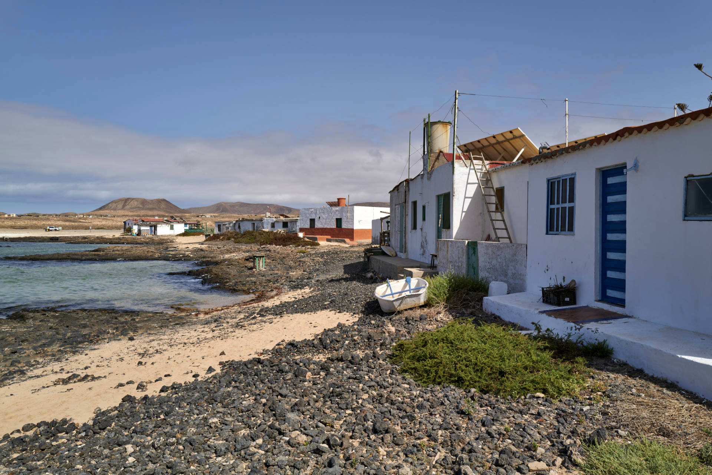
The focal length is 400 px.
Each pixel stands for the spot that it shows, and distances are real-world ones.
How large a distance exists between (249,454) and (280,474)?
0.52 metres

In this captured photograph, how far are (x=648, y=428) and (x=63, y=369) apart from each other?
10.2 metres

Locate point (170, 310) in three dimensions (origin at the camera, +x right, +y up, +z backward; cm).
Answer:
(-684, -271, -1484)

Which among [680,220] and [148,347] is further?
[148,347]

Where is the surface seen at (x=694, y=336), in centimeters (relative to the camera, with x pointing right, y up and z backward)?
(437, -127, -519)

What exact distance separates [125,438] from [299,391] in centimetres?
212

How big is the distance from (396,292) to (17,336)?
35.8 feet

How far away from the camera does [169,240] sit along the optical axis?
2411 inches

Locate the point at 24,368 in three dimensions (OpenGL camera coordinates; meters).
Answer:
(-7.30, -2.89, -8.85)

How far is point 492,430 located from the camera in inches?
162

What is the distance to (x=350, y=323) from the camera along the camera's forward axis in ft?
31.1

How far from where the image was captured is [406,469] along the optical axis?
3629 millimetres

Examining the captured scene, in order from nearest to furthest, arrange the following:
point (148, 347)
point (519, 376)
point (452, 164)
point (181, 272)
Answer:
point (519, 376), point (148, 347), point (452, 164), point (181, 272)

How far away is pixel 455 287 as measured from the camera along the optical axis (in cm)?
999

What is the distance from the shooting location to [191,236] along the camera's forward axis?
67.9 m

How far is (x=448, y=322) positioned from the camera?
8.20 meters

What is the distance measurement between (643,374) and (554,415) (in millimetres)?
1591

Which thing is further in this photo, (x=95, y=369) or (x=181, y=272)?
(x=181, y=272)

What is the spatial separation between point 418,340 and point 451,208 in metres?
6.35

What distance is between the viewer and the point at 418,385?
546cm

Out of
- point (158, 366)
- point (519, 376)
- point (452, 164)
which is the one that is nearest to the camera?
point (519, 376)

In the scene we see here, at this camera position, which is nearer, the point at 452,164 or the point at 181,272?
the point at 452,164

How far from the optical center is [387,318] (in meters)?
9.29
